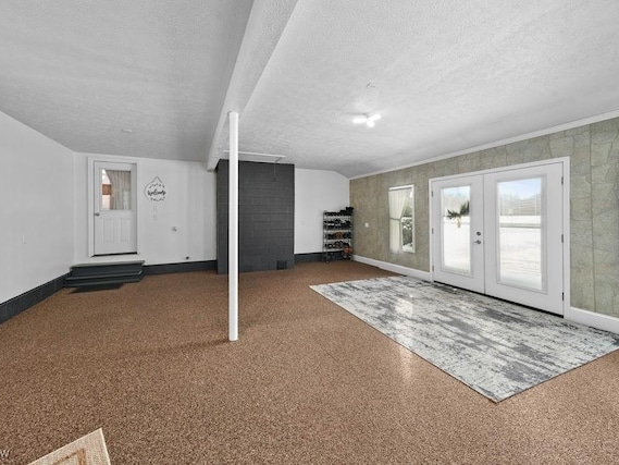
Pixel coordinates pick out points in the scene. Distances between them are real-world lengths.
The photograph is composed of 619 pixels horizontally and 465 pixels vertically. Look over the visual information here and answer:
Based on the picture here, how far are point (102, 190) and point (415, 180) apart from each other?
696cm

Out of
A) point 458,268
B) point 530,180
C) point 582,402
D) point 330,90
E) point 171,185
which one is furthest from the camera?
point 171,185

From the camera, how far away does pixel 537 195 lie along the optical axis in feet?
12.1

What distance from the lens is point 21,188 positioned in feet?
10.8

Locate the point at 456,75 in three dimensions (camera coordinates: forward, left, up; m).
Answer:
(2.47, -1.39, 1.50)

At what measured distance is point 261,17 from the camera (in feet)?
4.87

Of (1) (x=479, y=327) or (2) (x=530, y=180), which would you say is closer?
(1) (x=479, y=327)

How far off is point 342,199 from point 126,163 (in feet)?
18.7

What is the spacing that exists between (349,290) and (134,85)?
164 inches

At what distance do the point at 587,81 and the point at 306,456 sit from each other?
3979 mm

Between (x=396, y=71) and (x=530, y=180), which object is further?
(x=530, y=180)

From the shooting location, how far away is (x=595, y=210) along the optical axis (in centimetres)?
317

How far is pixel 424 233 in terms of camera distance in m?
5.46

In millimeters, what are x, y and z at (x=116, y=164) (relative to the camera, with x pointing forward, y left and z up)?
(5406, 4366, 1519)

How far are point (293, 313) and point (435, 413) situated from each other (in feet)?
6.62

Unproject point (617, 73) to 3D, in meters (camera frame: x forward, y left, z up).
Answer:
(2.43, -2.79, 1.45)

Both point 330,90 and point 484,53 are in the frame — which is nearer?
point 484,53

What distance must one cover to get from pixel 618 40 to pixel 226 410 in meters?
3.94

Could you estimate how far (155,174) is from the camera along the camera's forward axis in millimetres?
5668

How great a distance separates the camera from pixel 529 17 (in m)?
1.76

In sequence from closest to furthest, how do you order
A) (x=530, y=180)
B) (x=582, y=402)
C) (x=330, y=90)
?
(x=582, y=402), (x=330, y=90), (x=530, y=180)

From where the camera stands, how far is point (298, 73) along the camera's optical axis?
7.85 feet

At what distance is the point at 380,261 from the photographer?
6647 mm
